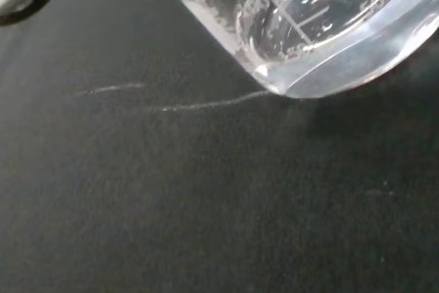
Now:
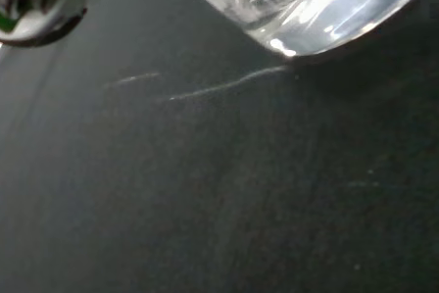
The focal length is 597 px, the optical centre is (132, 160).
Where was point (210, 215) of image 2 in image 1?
[225, 216]
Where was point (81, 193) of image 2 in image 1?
[67, 194]
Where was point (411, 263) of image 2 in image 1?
[431, 256]
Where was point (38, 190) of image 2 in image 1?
[9, 189]
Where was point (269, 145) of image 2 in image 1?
[281, 157]
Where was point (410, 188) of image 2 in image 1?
[423, 197]
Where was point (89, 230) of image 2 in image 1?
[84, 228]
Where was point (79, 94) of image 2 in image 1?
[47, 98]
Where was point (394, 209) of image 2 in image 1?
[411, 213]
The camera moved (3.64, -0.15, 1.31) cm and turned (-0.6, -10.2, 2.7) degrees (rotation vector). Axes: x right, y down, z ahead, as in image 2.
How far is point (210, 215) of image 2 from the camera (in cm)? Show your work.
Match in image 1: (225, 216)
Lens distortion: small
With the camera's turn undone = (225, 216) rotated by (0.6, 10.2, -2.7) degrees = (341, 205)
Shift in x = 341 − 210 = 131 px
Pixels from centre = 341 − 132 = 209 px
Depth = (focal length × move right − pixels from centre × move ahead) / shift = (597 × 3.64 − 209 × 1.31) / 131 = (2173.08 − 273.79) / 131 = 1899.29 / 131 = 14.5 cm
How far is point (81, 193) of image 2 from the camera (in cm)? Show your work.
Match in image 1: (67, 194)
Lens distortion: small
With the camera's turn undone = (67, 194) rotated by (0.6, 10.2, -2.7) degrees = (175, 188)
Shift in x = 175 − 81 = 94 px
Pixels from centre = 175 − 132 = 43 px
Depth = (focal length × move right − pixels from centre × move ahead) / shift = (597 × 3.64 − 43 × 1.31) / 94 = (2173.08 − 56.33) / 94 = 2116.75 / 94 = 22.5 cm
